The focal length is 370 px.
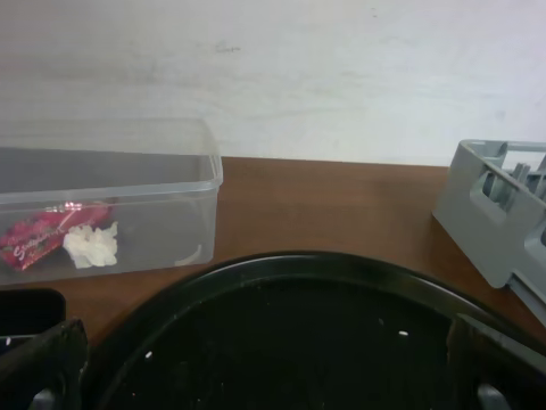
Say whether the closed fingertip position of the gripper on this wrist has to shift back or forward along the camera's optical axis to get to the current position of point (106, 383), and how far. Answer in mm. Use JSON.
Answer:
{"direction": "forward", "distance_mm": 155}

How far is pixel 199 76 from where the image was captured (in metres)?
0.551

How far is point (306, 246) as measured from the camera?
1.377 ft

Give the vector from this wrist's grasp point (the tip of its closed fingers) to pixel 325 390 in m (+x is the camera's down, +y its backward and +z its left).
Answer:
(0.098, -0.168, -0.039)

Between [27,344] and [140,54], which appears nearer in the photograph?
[27,344]

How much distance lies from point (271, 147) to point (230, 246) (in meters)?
0.254

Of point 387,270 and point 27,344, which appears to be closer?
point 27,344

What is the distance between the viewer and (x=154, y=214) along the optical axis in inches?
12.63

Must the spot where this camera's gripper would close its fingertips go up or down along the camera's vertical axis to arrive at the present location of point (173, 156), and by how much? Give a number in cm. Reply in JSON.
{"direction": "up", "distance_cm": 9.6}

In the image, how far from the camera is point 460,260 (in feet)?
1.364

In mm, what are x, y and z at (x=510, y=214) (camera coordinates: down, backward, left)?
(9, -360, -232)

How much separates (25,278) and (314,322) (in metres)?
0.262

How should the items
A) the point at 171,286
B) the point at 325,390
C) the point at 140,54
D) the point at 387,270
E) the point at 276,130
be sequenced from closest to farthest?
the point at 325,390, the point at 171,286, the point at 387,270, the point at 140,54, the point at 276,130

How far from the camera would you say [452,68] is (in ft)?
1.848

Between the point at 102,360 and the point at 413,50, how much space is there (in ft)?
1.814

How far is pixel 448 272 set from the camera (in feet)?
1.300

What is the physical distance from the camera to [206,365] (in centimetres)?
27.3

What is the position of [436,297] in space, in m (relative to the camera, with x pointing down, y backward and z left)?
(0.086, -0.340, -0.150)

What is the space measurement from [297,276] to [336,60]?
34.7cm

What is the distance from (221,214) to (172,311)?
174 millimetres

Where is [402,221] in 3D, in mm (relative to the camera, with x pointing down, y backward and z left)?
(21, -481, -168)

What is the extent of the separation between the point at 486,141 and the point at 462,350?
43.5cm

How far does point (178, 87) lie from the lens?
55.6cm

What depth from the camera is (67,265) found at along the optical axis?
0.334 metres

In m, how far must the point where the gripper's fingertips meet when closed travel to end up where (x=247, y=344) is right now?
0.211

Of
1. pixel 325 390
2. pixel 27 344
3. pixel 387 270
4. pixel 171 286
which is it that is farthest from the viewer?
pixel 387 270
